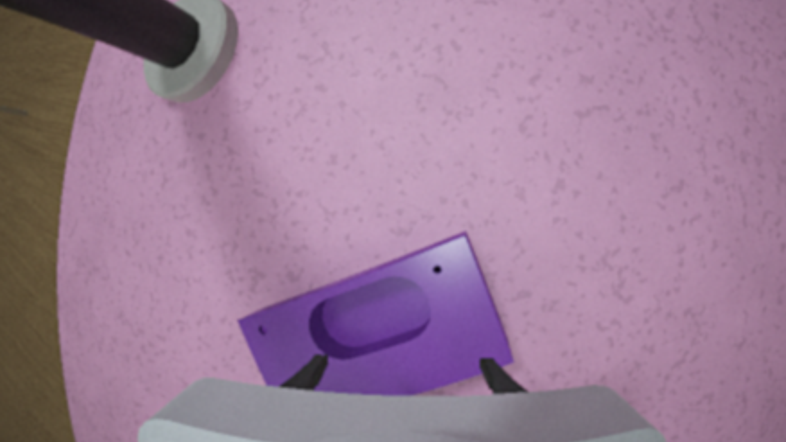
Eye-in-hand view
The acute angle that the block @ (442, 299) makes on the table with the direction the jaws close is 23°.
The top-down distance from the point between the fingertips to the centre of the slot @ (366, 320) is 3.2 cm.
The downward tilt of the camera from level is 78°.
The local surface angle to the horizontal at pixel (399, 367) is 0°.
